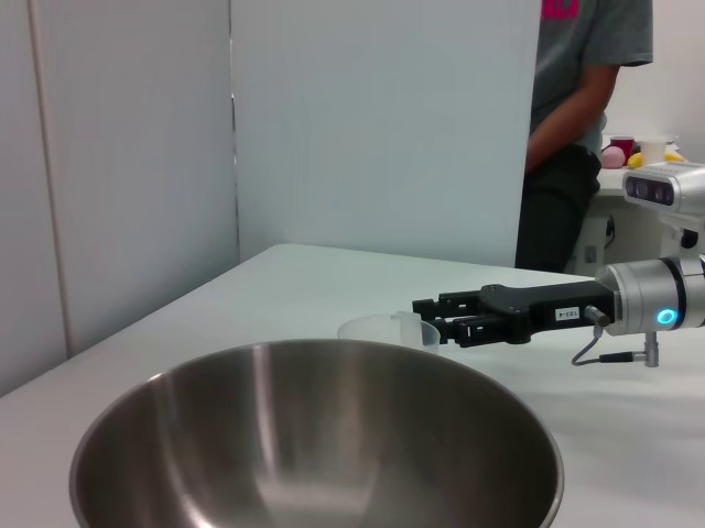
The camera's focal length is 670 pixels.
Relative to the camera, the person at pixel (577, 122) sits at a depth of 1.345 meters.
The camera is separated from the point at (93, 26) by 0.593 meters.
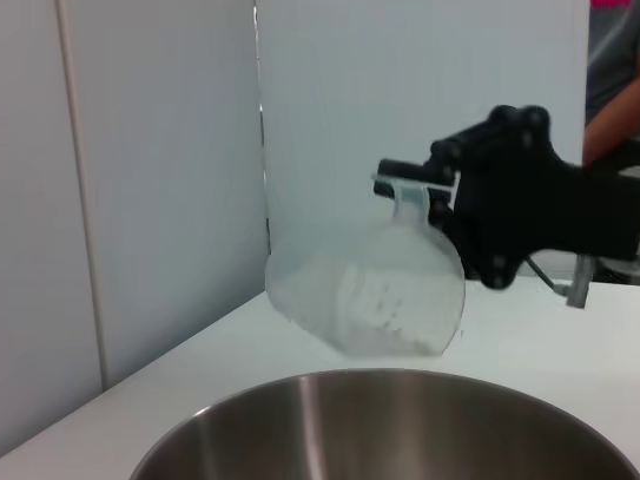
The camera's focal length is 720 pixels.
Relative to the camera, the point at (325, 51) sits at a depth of 0.875 meters.
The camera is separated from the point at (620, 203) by 0.379 meters.
